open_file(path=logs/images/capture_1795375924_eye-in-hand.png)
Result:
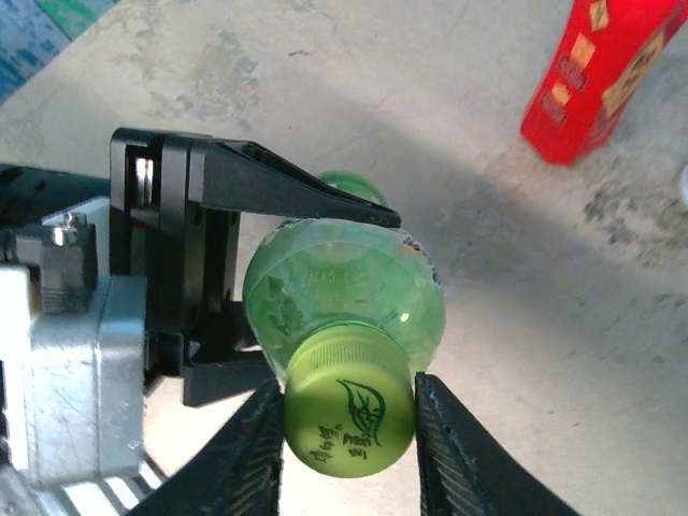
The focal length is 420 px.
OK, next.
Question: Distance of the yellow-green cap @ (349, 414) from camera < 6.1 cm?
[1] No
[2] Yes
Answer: 1

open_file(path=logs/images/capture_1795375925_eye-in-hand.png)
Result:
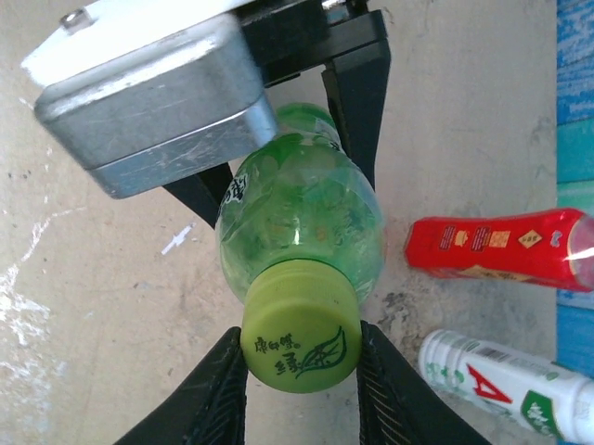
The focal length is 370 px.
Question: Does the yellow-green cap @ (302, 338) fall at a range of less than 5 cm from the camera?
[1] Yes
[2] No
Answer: 2

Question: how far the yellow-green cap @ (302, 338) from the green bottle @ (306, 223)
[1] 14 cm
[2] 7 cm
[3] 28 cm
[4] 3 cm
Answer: 4

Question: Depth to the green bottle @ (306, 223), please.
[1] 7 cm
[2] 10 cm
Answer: 2

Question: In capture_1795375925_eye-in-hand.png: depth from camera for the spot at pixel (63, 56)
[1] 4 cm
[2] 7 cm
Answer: 2

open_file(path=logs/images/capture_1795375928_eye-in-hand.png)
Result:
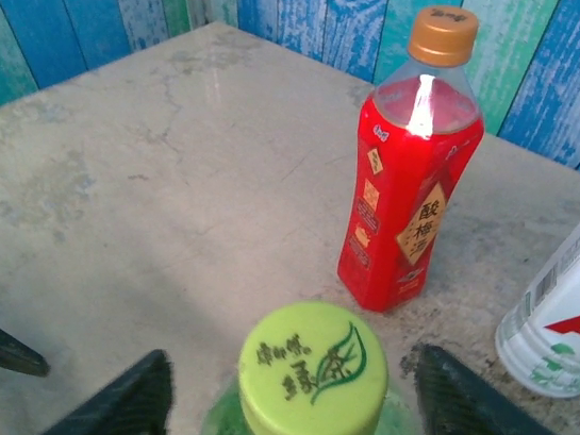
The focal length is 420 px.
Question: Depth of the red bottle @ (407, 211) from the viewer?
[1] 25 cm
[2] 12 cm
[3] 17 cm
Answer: 1

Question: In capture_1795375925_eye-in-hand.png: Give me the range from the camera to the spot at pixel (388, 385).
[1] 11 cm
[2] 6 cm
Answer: 2

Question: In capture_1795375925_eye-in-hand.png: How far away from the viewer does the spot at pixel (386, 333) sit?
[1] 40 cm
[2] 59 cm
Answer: 1

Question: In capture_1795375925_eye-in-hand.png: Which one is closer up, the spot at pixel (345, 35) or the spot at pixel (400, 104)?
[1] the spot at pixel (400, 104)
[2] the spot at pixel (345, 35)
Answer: 2

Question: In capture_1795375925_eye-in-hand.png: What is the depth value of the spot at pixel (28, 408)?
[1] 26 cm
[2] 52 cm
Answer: 1

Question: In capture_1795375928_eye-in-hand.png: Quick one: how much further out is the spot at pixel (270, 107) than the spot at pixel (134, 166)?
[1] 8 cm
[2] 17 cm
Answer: 1

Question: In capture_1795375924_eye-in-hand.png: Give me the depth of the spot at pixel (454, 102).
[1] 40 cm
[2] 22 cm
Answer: 1

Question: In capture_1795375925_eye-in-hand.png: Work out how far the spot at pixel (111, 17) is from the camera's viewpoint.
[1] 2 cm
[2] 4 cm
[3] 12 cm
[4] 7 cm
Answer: 4

